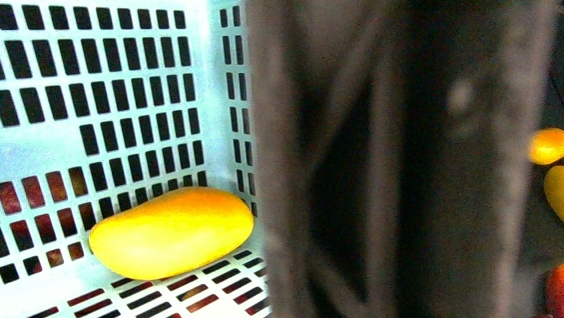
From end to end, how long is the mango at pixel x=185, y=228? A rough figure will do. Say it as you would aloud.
Four inches.
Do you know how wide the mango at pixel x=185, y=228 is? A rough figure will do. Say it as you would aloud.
Two inches.
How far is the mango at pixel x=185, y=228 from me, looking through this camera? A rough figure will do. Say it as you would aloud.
Eleven inches.
